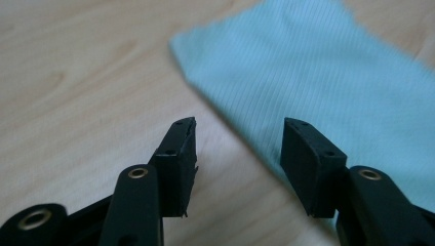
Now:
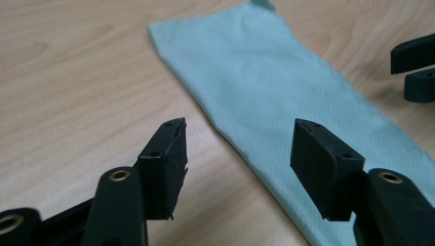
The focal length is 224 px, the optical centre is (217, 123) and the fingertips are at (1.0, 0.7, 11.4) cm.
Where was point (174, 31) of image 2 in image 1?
[202, 42]
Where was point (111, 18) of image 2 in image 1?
[133, 32]
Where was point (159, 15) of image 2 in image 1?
[190, 22]
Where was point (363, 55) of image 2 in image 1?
out of view
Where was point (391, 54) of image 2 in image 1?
out of view
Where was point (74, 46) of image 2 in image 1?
[92, 73]
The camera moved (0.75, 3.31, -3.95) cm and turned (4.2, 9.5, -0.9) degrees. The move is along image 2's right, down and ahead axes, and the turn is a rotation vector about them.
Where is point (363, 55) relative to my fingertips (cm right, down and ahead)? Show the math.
In image 1: out of view, so can't triangulate
Depth ≈ 21.9 cm
Right of the camera ≈ 14.5 cm
Down from the camera ≈ -6.7 cm
From the fingertips = (right, down, depth) − fingertips = (14.5, -6.7, 21.9) − (1.0, 0.7, 11.4) = (13.5, -7.4, 10.5) cm
Is that point where the fingertips would close? no
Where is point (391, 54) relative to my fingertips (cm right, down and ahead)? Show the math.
In image 1: out of view, so can't triangulate
Depth ≈ 17.3 cm
Right of the camera ≈ 13.6 cm
Down from the camera ≈ -5.4 cm
From the fingertips = (right, down, depth) − fingertips = (13.6, -5.4, 17.3) − (1.0, 0.7, 11.4) = (12.6, -6.1, 5.9) cm
Is that point where the fingertips would close? no
